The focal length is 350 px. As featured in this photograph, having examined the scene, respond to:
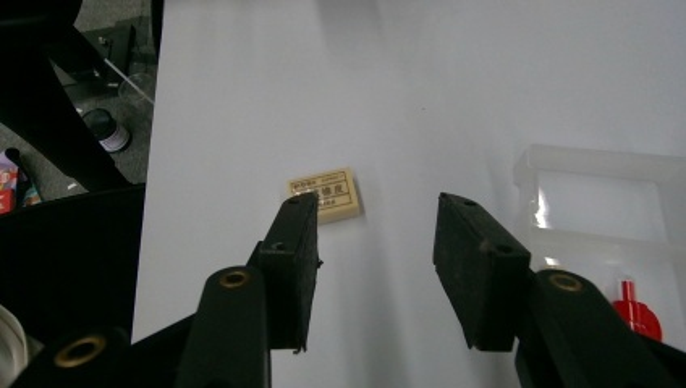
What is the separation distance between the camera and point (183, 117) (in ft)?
0.697

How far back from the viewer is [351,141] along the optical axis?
0.195 m

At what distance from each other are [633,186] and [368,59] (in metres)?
0.158

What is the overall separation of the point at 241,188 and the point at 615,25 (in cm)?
24.4

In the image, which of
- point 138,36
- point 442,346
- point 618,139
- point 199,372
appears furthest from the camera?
point 138,36

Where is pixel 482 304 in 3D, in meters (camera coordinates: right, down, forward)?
(0.029, 0.023, 0.072)

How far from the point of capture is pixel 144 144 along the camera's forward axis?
103.1 centimetres

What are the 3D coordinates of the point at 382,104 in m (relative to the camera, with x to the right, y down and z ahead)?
(0.024, -0.053, 0.204)

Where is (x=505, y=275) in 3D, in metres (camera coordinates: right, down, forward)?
(0.032, 0.016, 0.069)

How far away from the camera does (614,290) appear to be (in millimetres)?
154

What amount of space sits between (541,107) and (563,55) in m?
0.042

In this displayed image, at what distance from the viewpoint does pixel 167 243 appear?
0.593ft

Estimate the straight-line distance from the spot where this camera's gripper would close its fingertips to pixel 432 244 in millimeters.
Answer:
68

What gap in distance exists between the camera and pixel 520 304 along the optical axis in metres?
0.071

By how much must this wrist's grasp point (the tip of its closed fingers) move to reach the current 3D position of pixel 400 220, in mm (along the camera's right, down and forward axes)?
(20, 4, 63)

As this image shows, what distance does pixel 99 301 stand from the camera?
10.89 inches

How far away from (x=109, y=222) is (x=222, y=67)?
193mm

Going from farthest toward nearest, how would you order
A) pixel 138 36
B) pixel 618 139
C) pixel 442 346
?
pixel 138 36, pixel 618 139, pixel 442 346

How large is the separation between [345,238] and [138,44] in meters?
1.394

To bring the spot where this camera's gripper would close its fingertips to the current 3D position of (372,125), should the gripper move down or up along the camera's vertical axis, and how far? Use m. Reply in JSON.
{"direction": "up", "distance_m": 0.048}

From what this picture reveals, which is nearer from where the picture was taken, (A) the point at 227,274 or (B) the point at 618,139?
(A) the point at 227,274

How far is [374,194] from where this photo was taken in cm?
18.2

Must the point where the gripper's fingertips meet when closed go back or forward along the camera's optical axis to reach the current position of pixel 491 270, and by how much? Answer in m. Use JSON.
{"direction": "back", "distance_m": 0.043}

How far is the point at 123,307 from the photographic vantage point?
277 millimetres

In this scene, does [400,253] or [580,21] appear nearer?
[400,253]

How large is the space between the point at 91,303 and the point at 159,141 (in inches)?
6.42

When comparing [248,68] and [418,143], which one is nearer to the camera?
[418,143]
